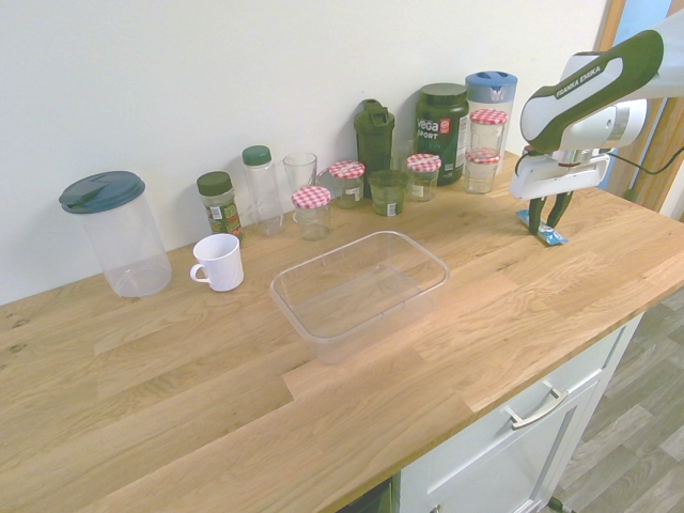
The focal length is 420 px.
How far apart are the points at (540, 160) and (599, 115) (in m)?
0.160
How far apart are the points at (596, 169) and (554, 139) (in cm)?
25.5
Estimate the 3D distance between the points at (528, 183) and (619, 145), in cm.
15.8
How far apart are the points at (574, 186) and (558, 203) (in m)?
0.050
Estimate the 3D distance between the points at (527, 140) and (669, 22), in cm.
23.1
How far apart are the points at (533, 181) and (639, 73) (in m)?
0.322
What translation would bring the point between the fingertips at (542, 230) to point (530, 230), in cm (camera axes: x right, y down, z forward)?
-3.0, 0.1, -1.1
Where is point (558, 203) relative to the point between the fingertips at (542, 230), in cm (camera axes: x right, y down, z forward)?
1.7, -5.3, -3.3
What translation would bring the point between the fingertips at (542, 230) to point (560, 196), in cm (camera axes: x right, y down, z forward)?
1.6, -6.6, -4.3
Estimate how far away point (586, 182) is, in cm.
82.0
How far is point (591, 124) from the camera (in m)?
0.616
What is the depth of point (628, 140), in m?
0.637
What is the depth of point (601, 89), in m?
0.516
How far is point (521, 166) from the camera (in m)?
0.770
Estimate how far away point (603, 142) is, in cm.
63.9
